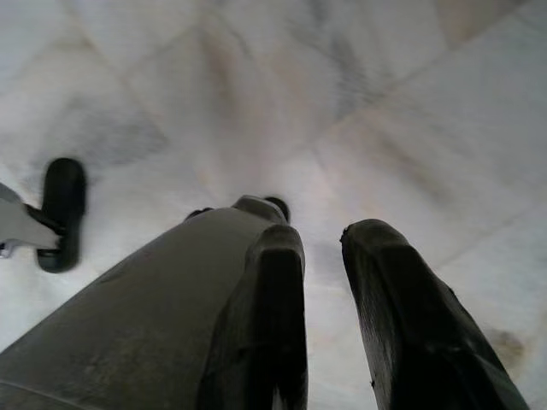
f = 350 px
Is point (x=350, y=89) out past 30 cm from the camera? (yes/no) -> Yes.
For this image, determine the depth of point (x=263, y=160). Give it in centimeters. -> About 60.0 cm.
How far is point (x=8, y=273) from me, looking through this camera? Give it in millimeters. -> About 615 mm.
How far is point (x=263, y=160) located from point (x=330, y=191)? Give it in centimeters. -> About 12.9 cm.
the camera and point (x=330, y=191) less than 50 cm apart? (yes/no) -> No.
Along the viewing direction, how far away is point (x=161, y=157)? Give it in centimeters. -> About 59.6 cm.
